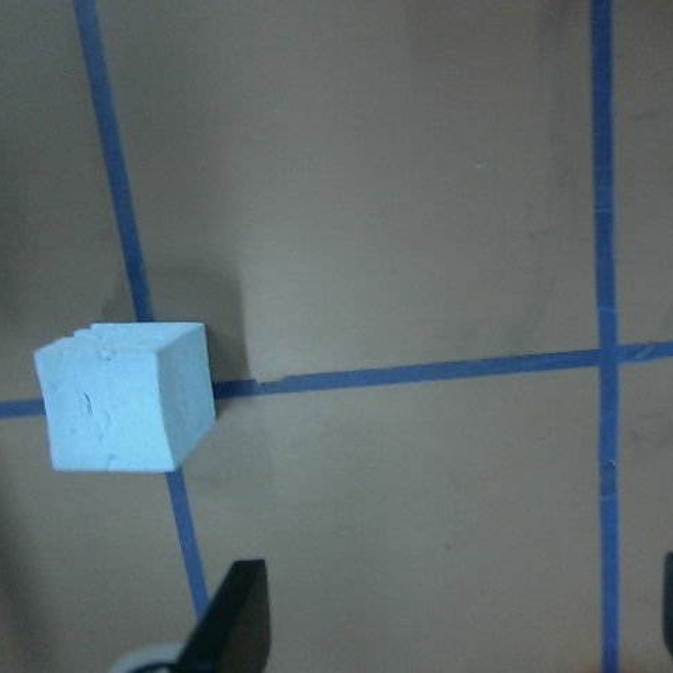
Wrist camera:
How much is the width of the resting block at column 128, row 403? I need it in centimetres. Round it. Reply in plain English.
Width-wise, the resting block at column 128, row 403 comes in at 8 centimetres.
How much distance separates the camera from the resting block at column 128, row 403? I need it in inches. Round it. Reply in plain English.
The distance from the camera to the resting block at column 128, row 403 is 12 inches.
